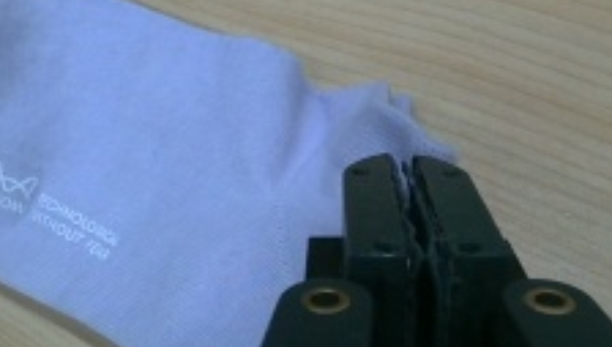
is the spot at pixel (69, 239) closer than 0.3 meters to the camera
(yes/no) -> Yes.
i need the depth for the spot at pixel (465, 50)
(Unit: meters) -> 0.173 meters.
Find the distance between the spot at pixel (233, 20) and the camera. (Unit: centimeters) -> 19.1 centimeters.
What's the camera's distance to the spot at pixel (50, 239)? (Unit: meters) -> 0.154 meters.
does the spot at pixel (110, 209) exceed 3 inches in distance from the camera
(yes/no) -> Yes.
